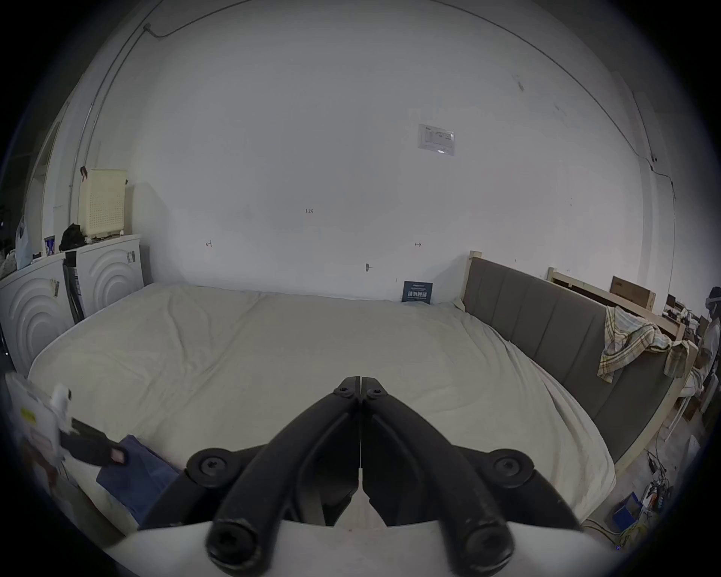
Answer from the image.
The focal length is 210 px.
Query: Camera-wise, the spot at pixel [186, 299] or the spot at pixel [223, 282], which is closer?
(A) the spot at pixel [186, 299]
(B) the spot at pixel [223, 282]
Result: (A)
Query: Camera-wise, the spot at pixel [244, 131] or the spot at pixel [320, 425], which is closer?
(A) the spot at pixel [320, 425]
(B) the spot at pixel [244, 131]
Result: (A)
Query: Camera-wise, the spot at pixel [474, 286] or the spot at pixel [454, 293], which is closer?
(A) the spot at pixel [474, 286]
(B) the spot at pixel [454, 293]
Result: (A)
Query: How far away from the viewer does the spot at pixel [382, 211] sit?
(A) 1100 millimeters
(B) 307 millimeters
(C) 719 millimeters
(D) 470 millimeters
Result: (A)
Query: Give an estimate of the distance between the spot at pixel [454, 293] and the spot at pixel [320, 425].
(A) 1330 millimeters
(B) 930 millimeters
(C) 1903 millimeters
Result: (A)
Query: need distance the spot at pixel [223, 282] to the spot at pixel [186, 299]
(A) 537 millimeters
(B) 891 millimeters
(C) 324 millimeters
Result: (C)
